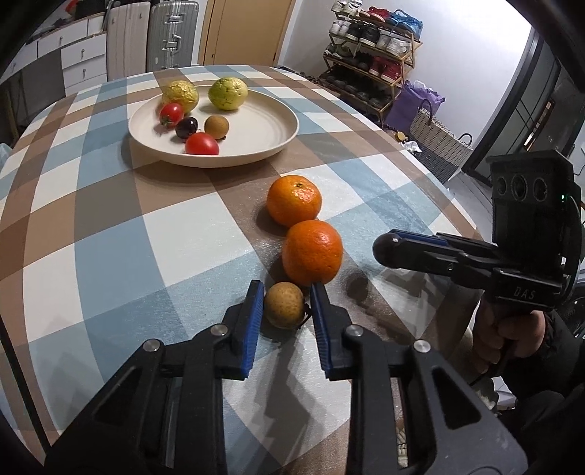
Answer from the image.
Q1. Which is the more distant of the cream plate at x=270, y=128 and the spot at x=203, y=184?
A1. The cream plate at x=270, y=128.

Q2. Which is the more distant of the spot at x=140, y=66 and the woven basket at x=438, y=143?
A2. The spot at x=140, y=66.

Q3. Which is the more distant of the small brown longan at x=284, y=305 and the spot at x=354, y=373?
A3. The small brown longan at x=284, y=305.

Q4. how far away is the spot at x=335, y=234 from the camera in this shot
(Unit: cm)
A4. Roughly 13.4 cm.

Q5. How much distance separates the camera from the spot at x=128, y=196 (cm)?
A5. Roughly 15.6 cm.

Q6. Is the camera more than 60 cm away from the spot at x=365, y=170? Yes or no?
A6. No.

